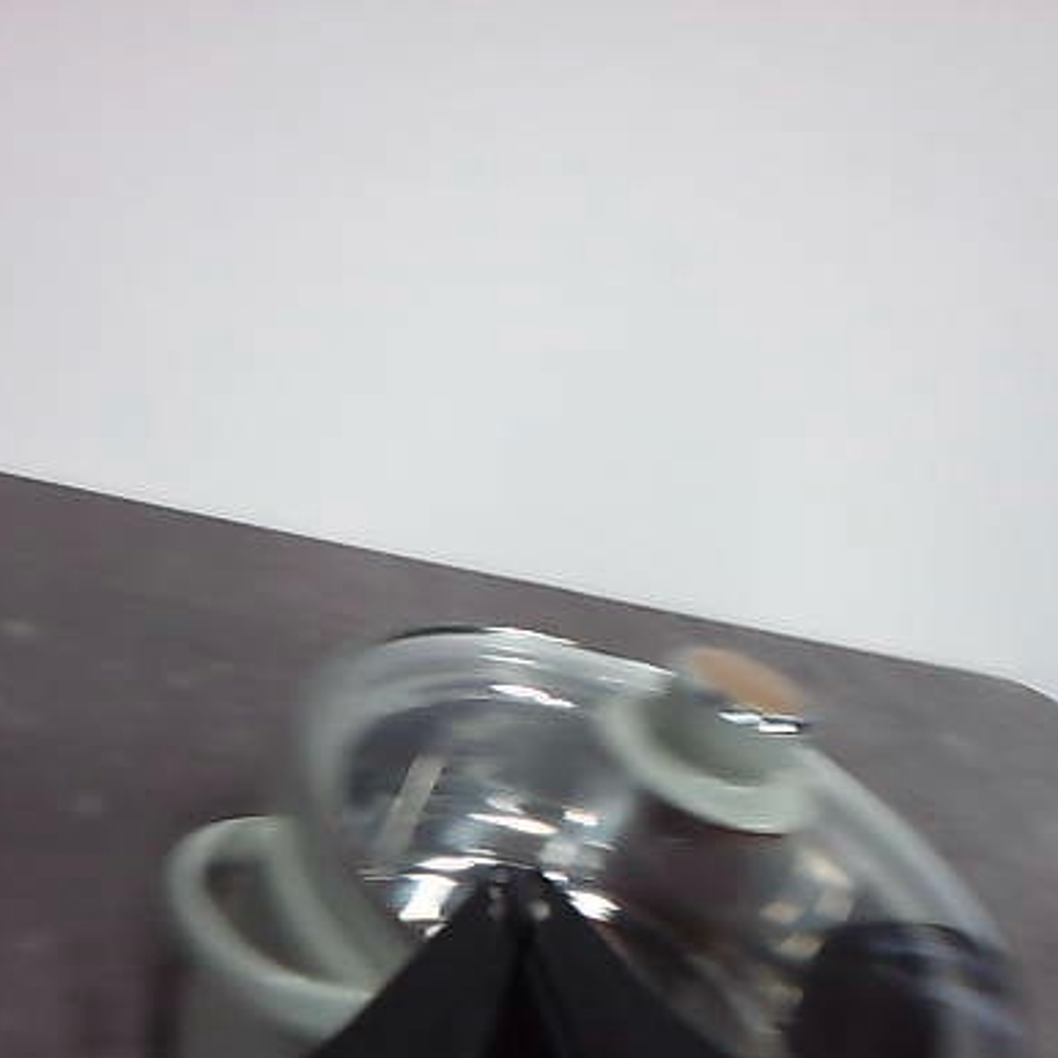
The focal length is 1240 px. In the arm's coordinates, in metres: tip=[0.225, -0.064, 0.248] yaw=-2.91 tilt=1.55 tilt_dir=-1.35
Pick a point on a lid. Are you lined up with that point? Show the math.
Lid: at (497, 771)
Where the gripper would land, going straight down: below the picture
Error right in the picture ≈ 0.042 m
Error up in the picture ≈ 0.298 m
Picture right, in the arm's axes = (cos(yaw), sin(yaw)) = (cos(-2.91), sin(-2.91)) = (-0.973, -0.230)
Picture up, in the arm's axes = (-sin(yaw), cos(yaw)) = (0.230, -0.973)
Move = error right × picture right + error up × picture up = 0.042 × (-0.973, -0.230) + 0.298 × (0.230, -0.973) = (0.028, -0.300) m
New position = tip + move = (0.225, -0.064) + (0.028, -0.300) = (0.253, -0.364) m
Distance to move = √(0.028² + (-0.300)²) = 0.301 m
Lined up (within 0.02 m)? 0.301 ≥ 0.02, so no
